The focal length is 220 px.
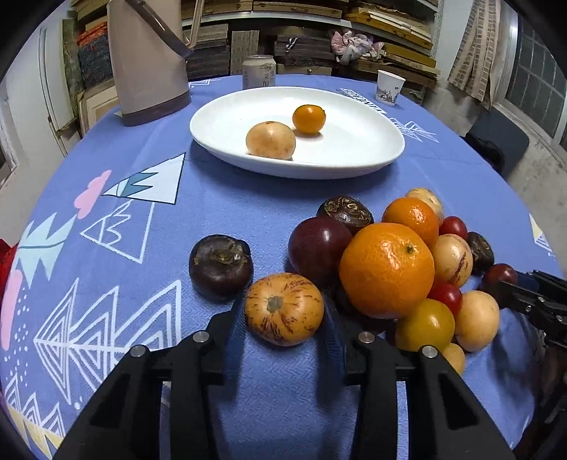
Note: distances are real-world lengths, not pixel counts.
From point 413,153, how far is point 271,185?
8.99 inches

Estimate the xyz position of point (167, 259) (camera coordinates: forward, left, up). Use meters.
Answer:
(0.141, 0.085, -0.013)

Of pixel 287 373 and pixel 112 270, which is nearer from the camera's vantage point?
pixel 287 373

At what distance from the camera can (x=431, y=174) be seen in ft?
0.769

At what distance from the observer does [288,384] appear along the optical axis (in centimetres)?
9.8

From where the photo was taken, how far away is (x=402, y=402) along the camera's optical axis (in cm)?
8.8

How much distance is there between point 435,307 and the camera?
9.4 centimetres

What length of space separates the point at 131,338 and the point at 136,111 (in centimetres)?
39.5

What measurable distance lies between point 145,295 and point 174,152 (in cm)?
18.4

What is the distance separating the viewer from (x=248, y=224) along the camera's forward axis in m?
0.164

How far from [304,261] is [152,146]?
0.878 feet

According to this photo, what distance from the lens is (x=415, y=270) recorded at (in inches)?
3.04

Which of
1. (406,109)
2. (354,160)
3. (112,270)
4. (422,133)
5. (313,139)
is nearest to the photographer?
(112,270)

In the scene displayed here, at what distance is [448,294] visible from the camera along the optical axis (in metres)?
0.109

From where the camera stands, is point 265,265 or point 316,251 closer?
point 316,251

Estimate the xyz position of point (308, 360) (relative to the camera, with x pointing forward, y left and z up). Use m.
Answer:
(0.107, -0.013, -0.066)

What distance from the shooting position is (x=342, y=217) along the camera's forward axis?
146mm
